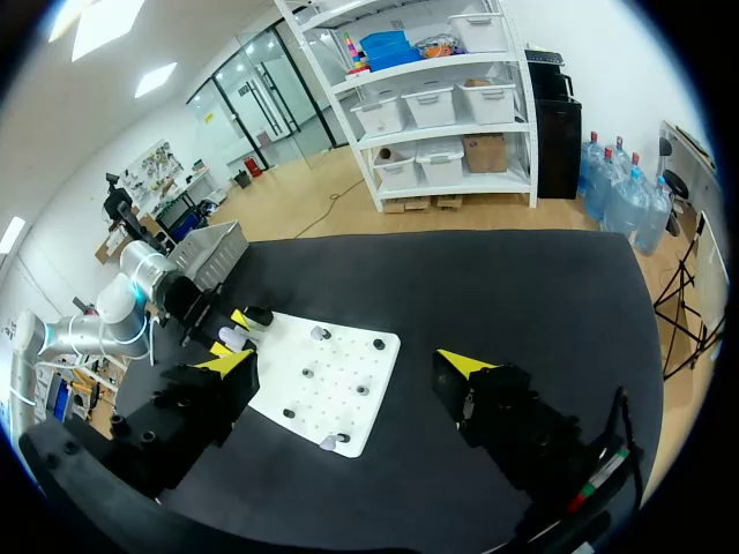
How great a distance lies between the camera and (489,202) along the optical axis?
1.47 metres

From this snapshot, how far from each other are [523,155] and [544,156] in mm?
336

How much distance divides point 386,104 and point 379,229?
86.7 cm

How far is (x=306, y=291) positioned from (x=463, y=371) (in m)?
0.36

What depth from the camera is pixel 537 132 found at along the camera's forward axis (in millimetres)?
967

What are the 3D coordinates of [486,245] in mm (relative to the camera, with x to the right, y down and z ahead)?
(201, -37, 332)

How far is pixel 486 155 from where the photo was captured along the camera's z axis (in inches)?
51.56

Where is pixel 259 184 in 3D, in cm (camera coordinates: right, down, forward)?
(-161.6, -145.0, 375.9)

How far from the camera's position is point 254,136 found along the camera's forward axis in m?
3.78

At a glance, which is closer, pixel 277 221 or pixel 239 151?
pixel 277 221

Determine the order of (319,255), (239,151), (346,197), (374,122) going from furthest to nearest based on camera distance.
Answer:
(239,151) → (346,197) → (374,122) → (319,255)

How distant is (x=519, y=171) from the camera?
4.352 ft

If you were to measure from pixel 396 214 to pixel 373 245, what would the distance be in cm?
141.5

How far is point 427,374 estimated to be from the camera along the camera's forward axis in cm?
24.7

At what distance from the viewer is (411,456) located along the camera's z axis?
0.623 feet

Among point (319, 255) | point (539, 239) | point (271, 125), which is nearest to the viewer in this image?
point (539, 239)

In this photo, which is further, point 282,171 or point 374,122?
point 282,171

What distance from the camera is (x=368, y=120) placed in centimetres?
131.2

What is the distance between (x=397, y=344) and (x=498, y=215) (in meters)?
1.47

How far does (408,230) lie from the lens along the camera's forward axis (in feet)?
5.25

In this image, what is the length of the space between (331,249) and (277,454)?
1.188ft

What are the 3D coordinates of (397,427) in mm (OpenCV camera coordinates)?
(46, 169, 218)

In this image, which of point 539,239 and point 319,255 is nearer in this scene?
point 539,239
